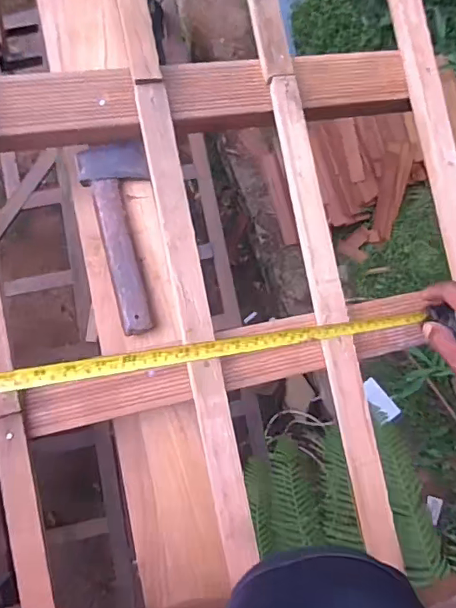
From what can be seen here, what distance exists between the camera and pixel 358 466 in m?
0.569

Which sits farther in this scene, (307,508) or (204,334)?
(307,508)

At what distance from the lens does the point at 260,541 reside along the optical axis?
1.075 meters

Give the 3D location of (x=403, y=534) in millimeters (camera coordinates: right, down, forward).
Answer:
(383, 504, 1067)

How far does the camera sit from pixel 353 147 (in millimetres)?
2597

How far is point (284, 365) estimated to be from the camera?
0.592m

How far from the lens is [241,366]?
0.568 meters

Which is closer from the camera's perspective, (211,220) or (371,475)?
(371,475)

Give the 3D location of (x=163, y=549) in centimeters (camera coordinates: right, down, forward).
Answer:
(-7.8, 29.7, 59.1)

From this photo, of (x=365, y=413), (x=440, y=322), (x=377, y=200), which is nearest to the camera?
(x=440, y=322)

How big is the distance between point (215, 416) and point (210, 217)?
224.7 centimetres

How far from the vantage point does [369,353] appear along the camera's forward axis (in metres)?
0.613

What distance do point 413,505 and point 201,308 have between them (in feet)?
2.688

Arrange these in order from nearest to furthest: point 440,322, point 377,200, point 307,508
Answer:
point 440,322 → point 307,508 → point 377,200

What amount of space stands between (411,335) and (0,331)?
0.477 meters

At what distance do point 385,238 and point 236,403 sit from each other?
124.6 cm

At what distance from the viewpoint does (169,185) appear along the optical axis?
1.800ft

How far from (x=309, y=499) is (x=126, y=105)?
0.898 m

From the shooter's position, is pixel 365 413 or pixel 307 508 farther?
pixel 307 508

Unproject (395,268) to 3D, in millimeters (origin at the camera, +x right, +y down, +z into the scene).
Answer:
(944, -202, 2759)

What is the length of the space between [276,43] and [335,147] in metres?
2.130

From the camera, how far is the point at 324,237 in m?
0.581

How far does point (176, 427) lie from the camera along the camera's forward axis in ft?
1.929
